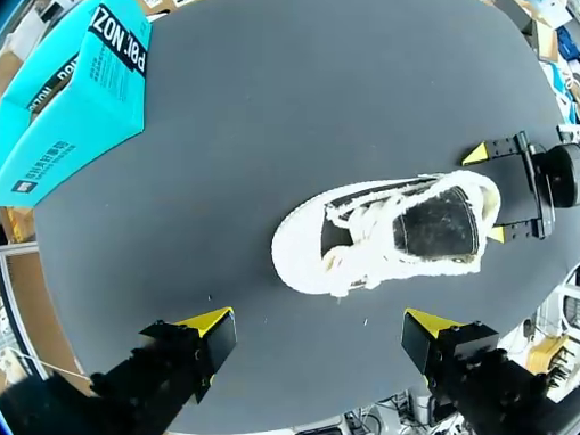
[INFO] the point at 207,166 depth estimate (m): 0.26
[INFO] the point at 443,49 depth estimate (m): 0.25
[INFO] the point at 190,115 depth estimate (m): 0.26
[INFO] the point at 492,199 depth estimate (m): 0.20
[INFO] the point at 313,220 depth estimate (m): 0.21
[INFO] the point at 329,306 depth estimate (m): 0.25
